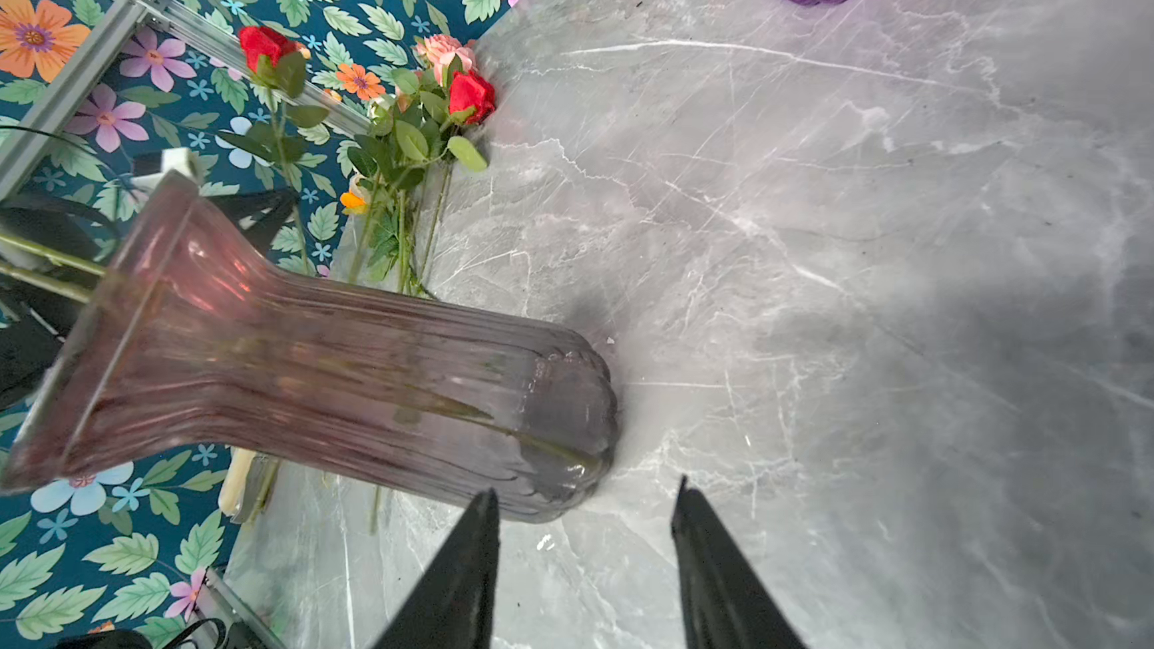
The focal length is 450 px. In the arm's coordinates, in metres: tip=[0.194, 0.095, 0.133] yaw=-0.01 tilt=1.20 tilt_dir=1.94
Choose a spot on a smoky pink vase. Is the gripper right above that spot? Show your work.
Smoky pink vase: at (329, 355)
Where the gripper would land: (803, 546)
Gap right in the picture ≈ -0.105 m
Gap up in the picture ≈ 0.054 m
Picture right, in the arm's axes = (cos(yaw), sin(yaw)) = (cos(-0.01), sin(-0.01)) = (1.000, -0.010)
Picture up, in the arm's axes = (-sin(yaw), cos(yaw)) = (0.010, 1.000)
Move = gap right * picture right + gap up * picture up = -0.105 * (1.000, -0.010) + 0.054 * (0.010, 1.000) = (-0.104, 0.055) m
Target = tip + move = (0.194, 0.095) + (-0.104, 0.055) = (0.090, 0.150) m
Distance to move = sqrt((-0.104)^2 + 0.055^2) = 0.118 m
Lined up (within 0.02 m)? 0.118 >= 0.02, so no
